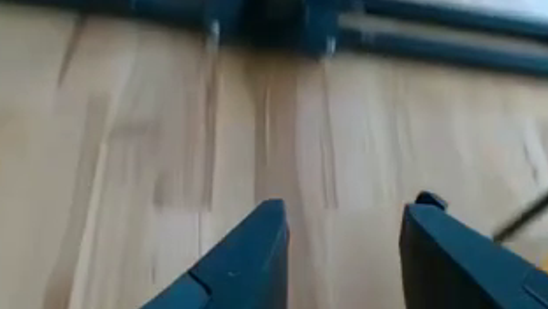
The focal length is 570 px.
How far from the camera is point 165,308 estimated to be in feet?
0.216

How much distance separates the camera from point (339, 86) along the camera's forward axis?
0.529 m

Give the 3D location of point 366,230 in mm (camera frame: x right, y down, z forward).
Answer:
(73, 60, 452)

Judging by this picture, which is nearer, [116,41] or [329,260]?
[329,260]

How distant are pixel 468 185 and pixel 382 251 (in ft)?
0.366

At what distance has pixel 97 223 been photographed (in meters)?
0.414

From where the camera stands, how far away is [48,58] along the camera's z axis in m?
0.483

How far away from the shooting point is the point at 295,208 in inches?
17.68

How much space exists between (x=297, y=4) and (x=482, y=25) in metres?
0.219

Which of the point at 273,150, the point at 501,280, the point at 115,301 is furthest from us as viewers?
the point at 273,150

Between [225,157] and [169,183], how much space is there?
5.1cm

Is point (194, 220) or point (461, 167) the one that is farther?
point (461, 167)

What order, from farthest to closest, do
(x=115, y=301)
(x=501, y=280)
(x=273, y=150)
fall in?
(x=273, y=150) > (x=115, y=301) > (x=501, y=280)

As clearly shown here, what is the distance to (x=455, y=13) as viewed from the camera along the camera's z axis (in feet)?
1.947

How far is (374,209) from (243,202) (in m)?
0.108

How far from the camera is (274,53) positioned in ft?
1.757

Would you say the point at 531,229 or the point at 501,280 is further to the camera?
the point at 531,229

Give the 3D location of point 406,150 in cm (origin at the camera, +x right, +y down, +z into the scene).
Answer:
(11.8, -0.4, 50.5)

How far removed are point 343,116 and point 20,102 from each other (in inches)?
10.61

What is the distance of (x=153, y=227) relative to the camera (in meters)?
0.421

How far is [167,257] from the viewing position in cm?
40.9

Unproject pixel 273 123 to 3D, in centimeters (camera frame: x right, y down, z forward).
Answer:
(0.0, -2.7, 49.2)

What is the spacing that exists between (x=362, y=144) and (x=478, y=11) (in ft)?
0.760
